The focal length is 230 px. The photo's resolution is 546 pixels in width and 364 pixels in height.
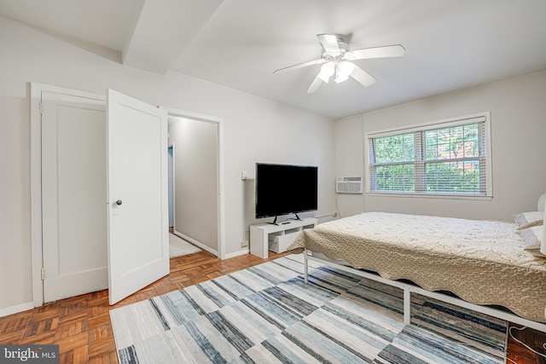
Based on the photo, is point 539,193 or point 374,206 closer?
point 539,193

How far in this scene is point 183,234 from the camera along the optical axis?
182 inches

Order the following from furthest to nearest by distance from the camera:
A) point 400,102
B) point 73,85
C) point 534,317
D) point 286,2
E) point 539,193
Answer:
point 400,102 → point 539,193 → point 73,85 → point 286,2 → point 534,317

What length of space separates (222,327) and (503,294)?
1.87m

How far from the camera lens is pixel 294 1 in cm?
170

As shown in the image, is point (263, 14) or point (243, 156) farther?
point (243, 156)

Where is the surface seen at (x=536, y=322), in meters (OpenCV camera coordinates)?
(1.50, 0.80, 1.32)

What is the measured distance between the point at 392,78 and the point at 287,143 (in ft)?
6.08

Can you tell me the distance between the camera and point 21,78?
196cm

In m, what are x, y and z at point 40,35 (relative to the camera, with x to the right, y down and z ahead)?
(-2.05, -1.29, 2.03)

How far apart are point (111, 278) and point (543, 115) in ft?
17.0

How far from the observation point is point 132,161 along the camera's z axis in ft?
7.58

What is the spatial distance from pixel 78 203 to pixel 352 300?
2.77 meters

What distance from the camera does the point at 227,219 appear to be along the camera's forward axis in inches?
131

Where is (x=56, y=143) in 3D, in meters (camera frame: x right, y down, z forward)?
(-1.99, -0.35, 2.12)

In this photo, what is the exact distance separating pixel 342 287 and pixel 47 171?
299 cm

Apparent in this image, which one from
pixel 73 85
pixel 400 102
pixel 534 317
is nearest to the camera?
pixel 534 317

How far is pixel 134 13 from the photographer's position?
1.86 meters

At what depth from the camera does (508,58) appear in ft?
8.41

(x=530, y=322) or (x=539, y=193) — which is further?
(x=539, y=193)

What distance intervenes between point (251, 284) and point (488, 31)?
3.29 metres

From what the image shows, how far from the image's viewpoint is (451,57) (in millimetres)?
2521

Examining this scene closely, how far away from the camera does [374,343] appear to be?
5.07 feet
